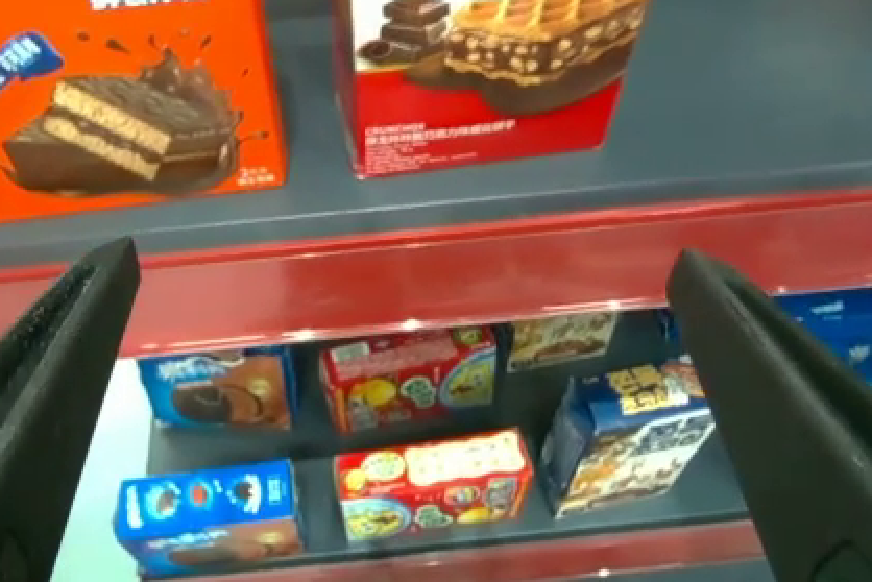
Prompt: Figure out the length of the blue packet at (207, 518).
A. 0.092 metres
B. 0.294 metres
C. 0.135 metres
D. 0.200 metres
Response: C. 0.135 metres

